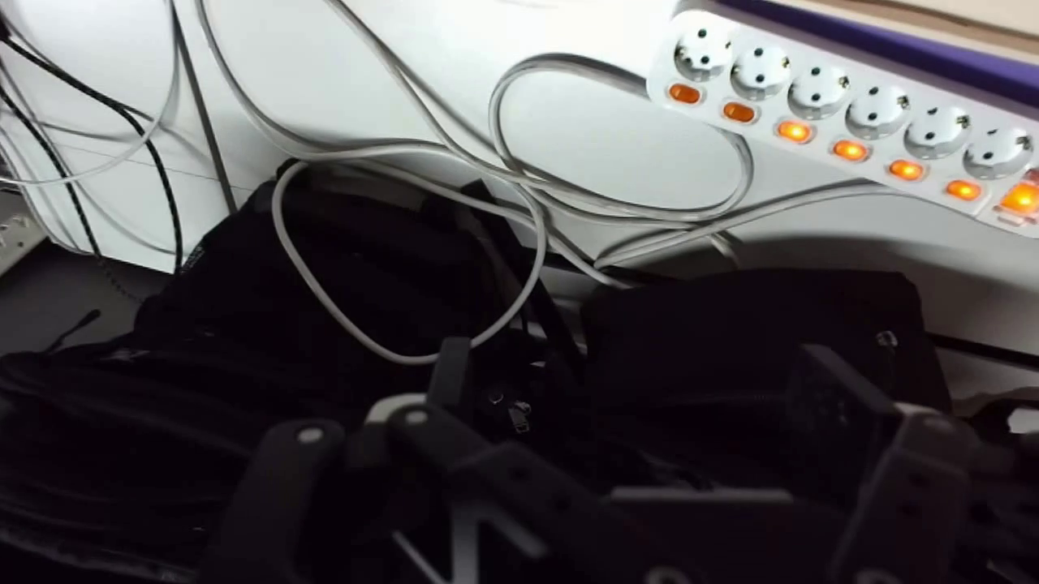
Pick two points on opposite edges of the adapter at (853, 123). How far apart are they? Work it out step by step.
True size ≈ 7.5 cm
Opposite edges: (837, 169), (874, 65)
Apparent size = √((874 - 837)² + (169 - 65)²) = 110 px
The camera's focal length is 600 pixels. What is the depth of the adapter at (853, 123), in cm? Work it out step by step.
Depth = focal length · true size / apparent size = 600 · 7.5 / 110 = 40.9 cm
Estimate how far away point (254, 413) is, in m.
0.47
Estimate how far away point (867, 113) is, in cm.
42.7
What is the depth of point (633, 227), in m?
0.57
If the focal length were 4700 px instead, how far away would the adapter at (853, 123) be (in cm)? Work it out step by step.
Depth = focal length · true size / apparent size = 4700 · 7.5 / 110 = 320.5 cm
